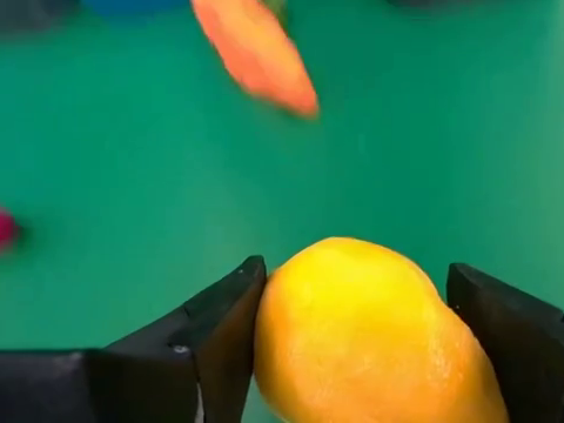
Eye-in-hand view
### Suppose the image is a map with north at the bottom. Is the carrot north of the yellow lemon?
no

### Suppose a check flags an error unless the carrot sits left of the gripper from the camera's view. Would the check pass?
yes

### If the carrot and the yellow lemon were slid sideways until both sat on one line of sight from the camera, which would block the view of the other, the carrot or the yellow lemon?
the yellow lemon

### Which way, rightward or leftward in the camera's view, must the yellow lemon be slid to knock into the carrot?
leftward

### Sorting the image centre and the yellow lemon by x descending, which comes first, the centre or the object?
the object

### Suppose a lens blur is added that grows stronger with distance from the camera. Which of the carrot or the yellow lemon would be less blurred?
the yellow lemon

